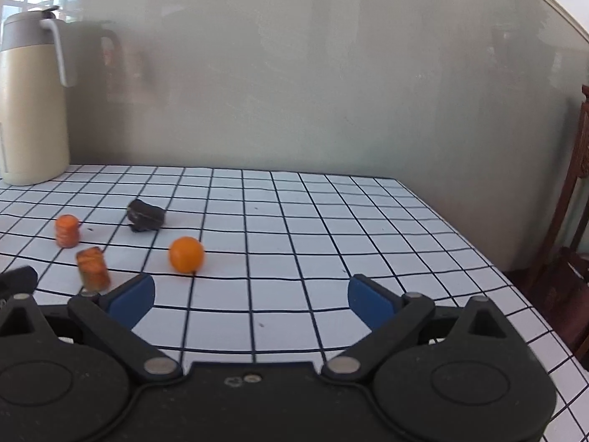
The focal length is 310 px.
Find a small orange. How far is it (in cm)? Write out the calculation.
Location: (187, 252)
Edge pixels: (186, 236), (186, 273)
Size in pixels = 273 - 236 = 37 px
Real size ≈ 3.1 cm
Depth = focal length × real size / size in pixels = 310 × 3.1 / 37 = 26.0 cm
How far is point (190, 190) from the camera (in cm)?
42.5
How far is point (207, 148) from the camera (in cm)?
54.0
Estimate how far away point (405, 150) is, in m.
0.560
